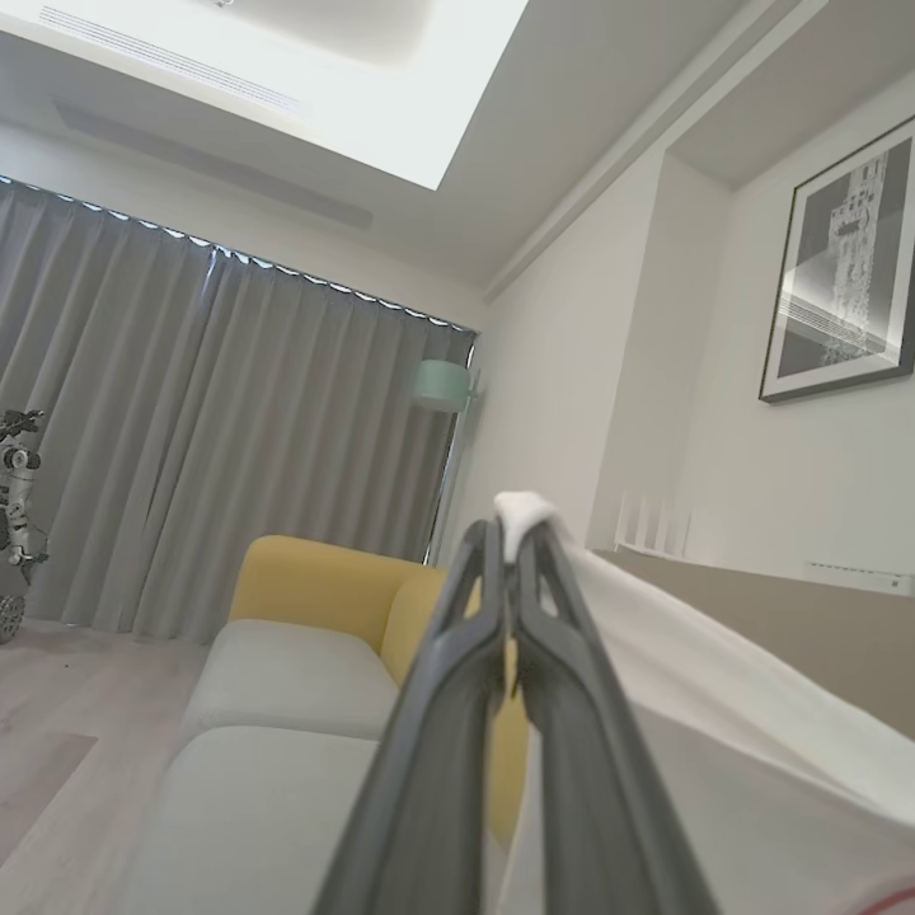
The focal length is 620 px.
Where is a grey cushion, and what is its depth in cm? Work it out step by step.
Position in the image: (291, 675)
Edge pixels: (199, 683), (389, 677)
Apparent size = sqrt((389 - 199)^2 + (683 - 677)^2) = 190 px
Actual size: about 54.1 cm
Depth = focal length * actual size / apparent size = 620 * 54.1 / 190 = 176.5 cm
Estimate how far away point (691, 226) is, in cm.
197.3
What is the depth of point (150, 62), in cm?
238.9
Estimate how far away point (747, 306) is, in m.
1.811
